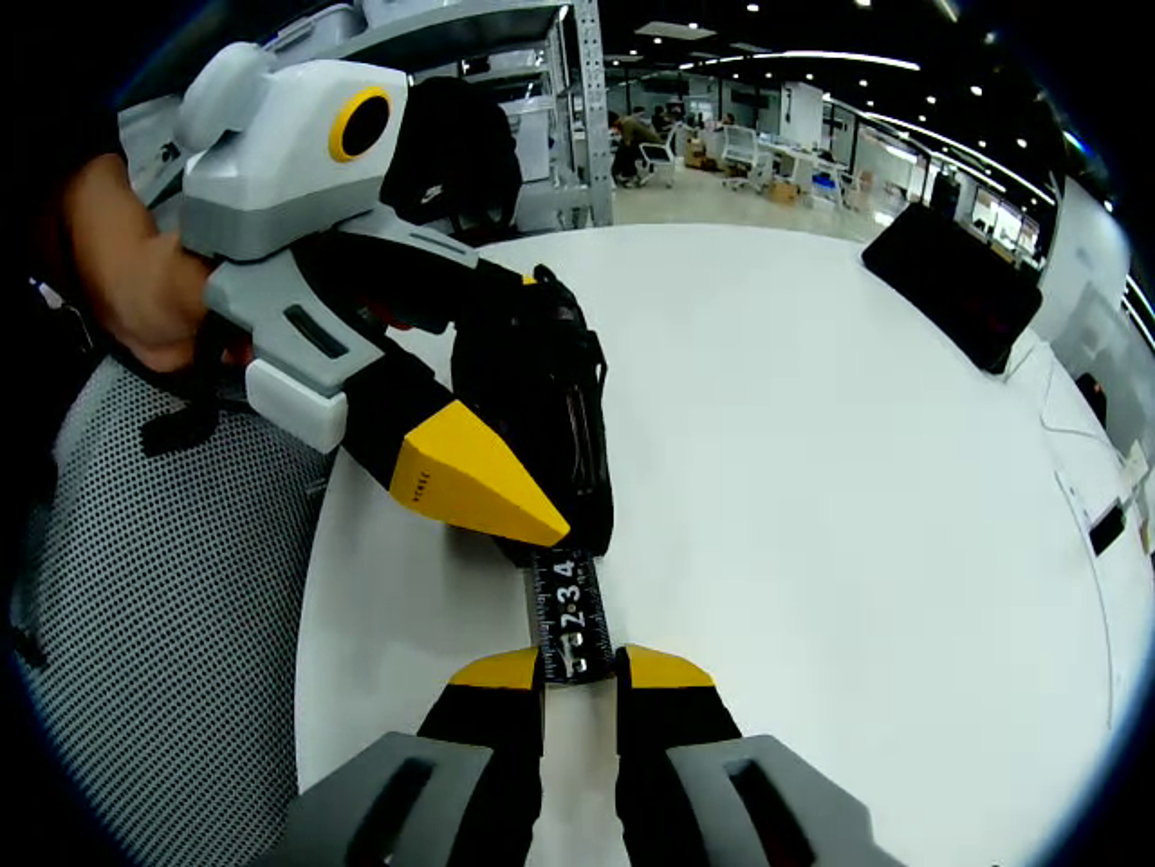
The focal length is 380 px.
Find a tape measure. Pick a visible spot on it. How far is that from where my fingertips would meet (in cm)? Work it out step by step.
Where the fingertips would meet: pixel (593, 632), depth ≈ 12.5 cm
Tape measure: pixel (571, 636), depth ≈ 10.8 cm
Ahead = object depth - fingertip depth = 10.8 - 12.5 = -1.7 cm
Right of the fingertips ≈ -0.7 cm
Down from the fingertips ≈ -0.7 cm
Straight-line distance = sqrt(ahead^2 + right^2 + down^2) = sqrt((-1.7)^2 + (-0.7)^2 + (-0.7)^2) = 2.0 cm
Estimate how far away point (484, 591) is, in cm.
14.6
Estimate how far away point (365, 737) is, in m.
0.10
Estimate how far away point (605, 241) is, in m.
0.37
